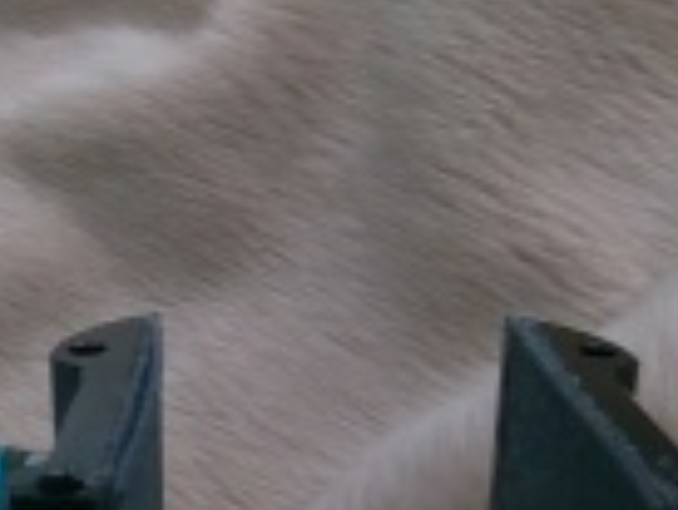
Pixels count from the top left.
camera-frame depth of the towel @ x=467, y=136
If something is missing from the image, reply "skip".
195 millimeters or so.
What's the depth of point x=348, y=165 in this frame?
I'd estimate 204 millimeters.
